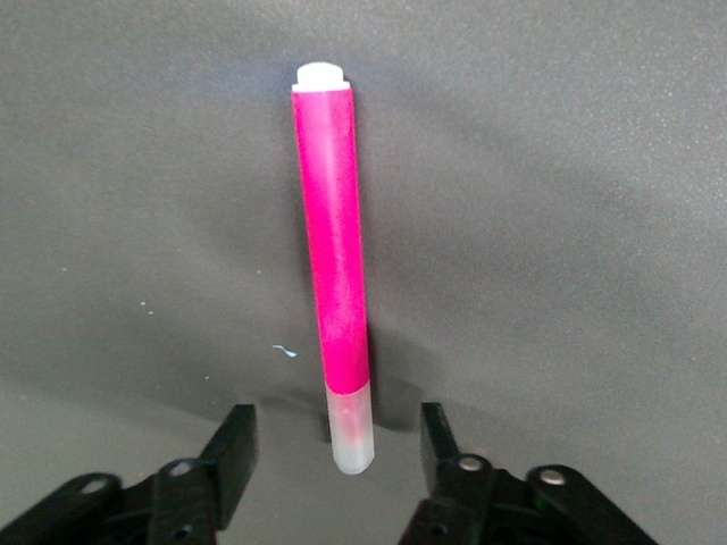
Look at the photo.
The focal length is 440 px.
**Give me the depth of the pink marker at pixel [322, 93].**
Roughly 4.2 inches from the viewpoint.

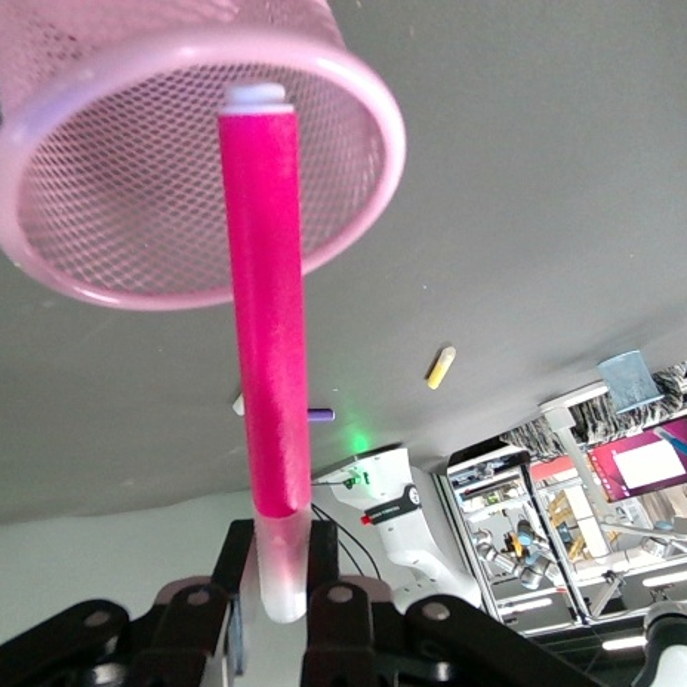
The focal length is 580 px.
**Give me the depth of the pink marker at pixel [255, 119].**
Roughly 4.0 inches from the viewpoint.

